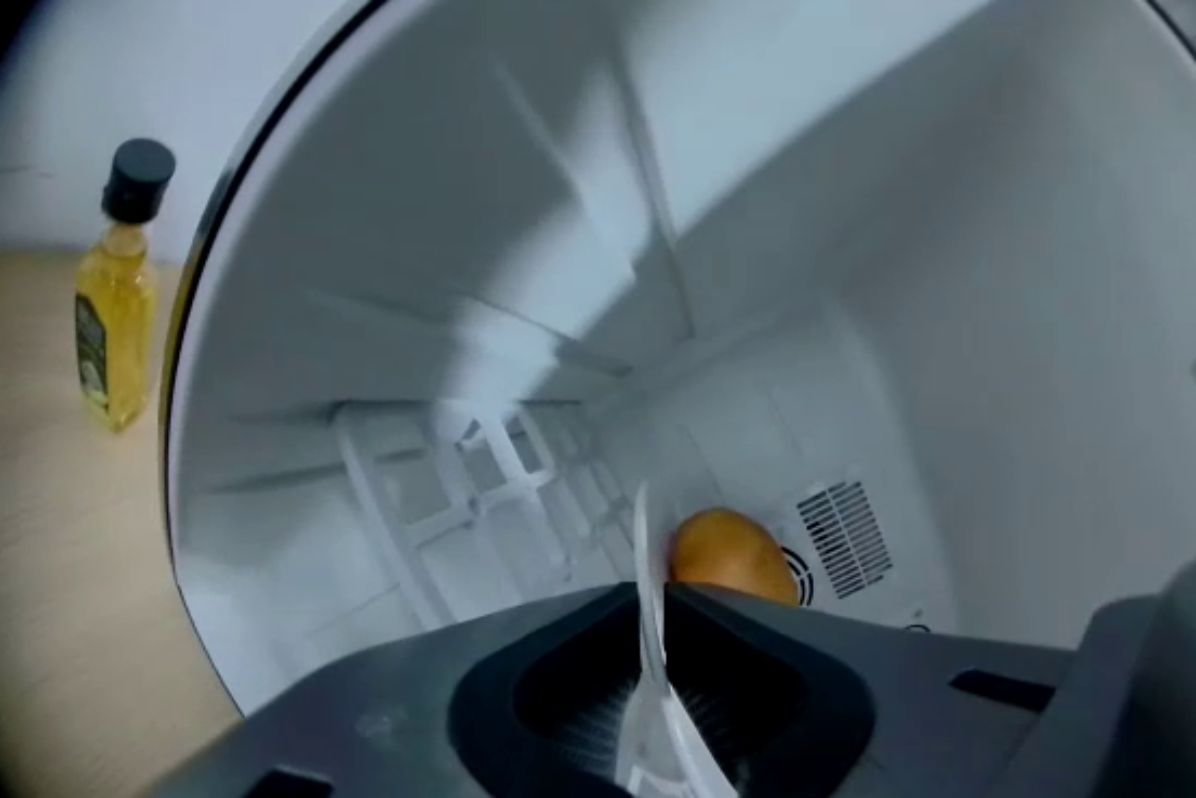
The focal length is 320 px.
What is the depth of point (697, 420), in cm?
20.7
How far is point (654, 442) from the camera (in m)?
0.21
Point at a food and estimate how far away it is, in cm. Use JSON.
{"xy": [721, 548], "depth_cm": 13.8}
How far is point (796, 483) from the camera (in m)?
0.20
